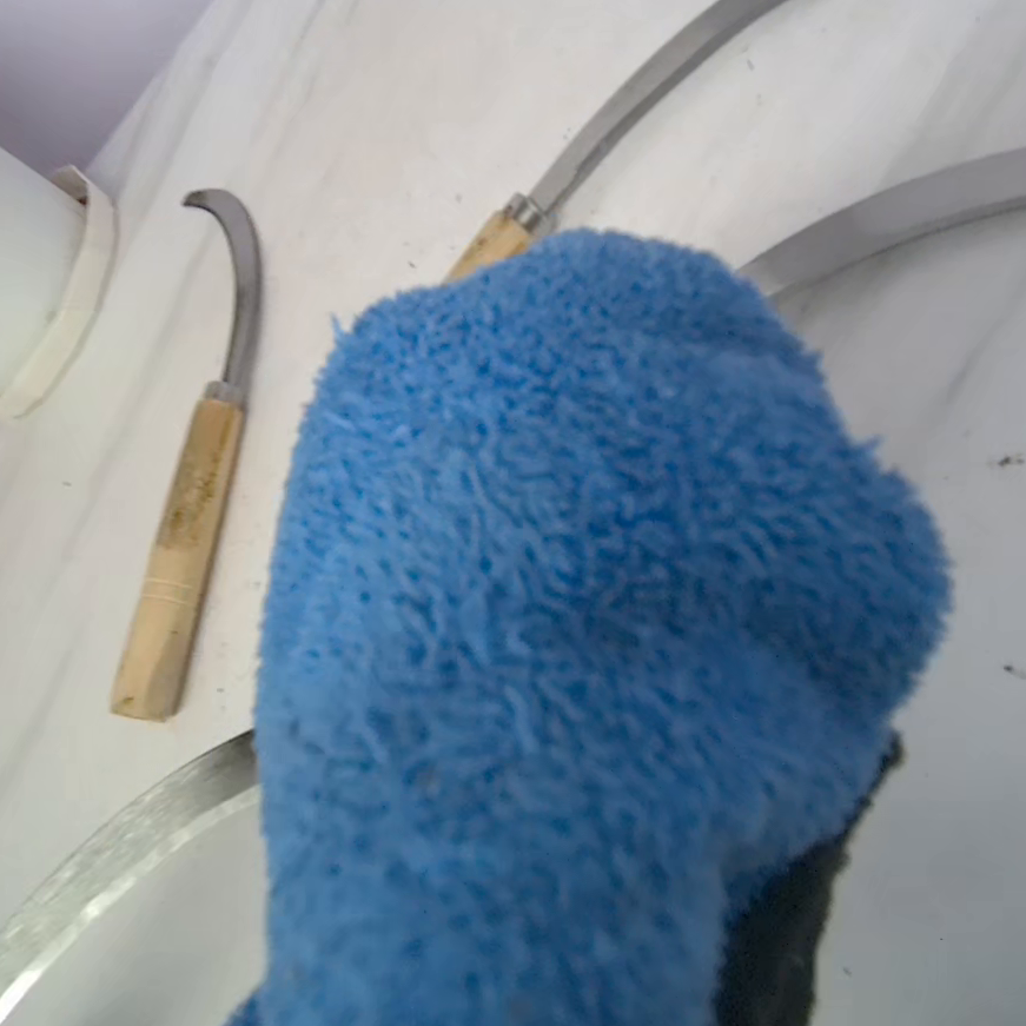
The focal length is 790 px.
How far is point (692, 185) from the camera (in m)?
0.246
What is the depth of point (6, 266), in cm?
44.5
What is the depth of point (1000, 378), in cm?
17.9
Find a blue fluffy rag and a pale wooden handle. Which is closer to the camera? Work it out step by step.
Blue fluffy rag: pixel (715, 544), depth ≈ 6.5 cm
Pale wooden handle: pixel (158, 653), depth ≈ 31.1 cm
Comparison: 6.5 < 31.1
Answer: blue fluffy rag
